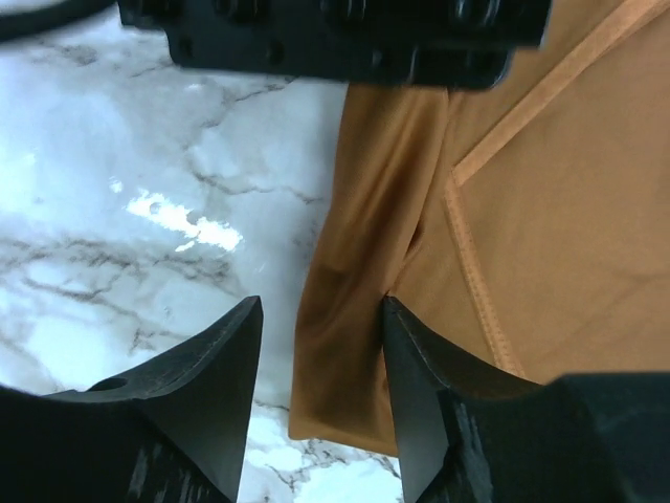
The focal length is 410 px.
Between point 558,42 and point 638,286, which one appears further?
point 638,286

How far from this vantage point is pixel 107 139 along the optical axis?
0.530ft

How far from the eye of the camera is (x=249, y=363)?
0.128 metres

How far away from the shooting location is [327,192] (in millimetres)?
171

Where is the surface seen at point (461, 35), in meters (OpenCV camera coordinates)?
(0.019, -0.033, 0.062)

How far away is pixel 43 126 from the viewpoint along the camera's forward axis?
15.9 centimetres

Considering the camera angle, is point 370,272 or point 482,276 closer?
point 370,272

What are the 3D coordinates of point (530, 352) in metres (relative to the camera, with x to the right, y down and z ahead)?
(0.092, 0.047, 0.195)

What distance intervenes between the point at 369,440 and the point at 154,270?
0.385 feet

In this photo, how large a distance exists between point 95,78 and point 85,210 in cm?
5.2

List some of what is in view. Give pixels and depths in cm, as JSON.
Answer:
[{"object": "napkin", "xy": [544, 210], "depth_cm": 17.8}]

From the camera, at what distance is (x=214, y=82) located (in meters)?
0.159

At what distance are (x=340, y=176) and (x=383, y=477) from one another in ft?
0.504

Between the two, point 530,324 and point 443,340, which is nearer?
point 443,340

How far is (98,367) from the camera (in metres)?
0.184

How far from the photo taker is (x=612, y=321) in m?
0.193

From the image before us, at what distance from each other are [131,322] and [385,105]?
0.140m

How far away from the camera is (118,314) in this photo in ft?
0.587
